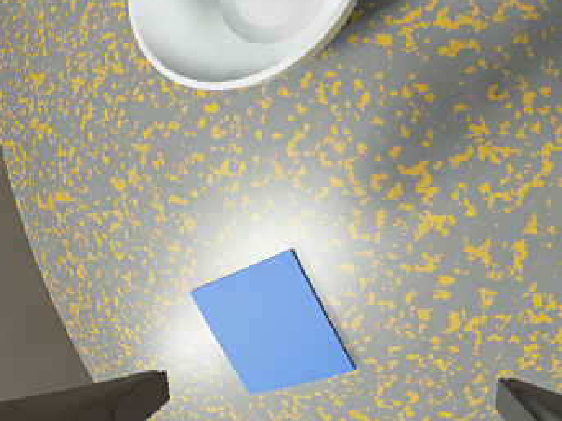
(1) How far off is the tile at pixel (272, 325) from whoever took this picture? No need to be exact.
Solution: 220 millimetres
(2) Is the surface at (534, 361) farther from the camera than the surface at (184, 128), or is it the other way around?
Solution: the surface at (184, 128)
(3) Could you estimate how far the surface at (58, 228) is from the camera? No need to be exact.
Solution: 291 millimetres
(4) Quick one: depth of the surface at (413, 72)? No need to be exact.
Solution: 165 millimetres
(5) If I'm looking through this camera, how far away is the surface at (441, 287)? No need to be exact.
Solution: 181 millimetres
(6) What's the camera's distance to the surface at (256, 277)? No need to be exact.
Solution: 217 millimetres
